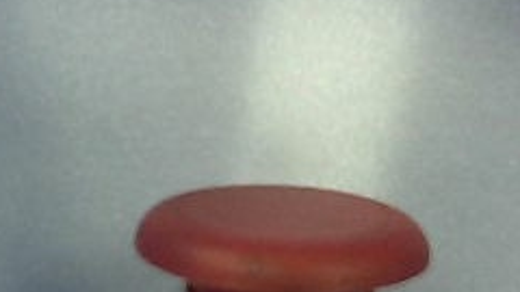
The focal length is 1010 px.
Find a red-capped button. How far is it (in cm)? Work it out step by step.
Location: (274, 256)
Edge pixels: (146, 258), (427, 258)
Span in the image = 427 - 146 = 281 px
Physical span ~ 3.9 cm
Depth = focal length * physical span / span in the image = 1010 * 3.9 / 281 = 14.0 cm
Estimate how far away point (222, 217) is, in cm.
13.8
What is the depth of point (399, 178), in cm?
16.4
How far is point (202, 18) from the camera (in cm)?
16.2
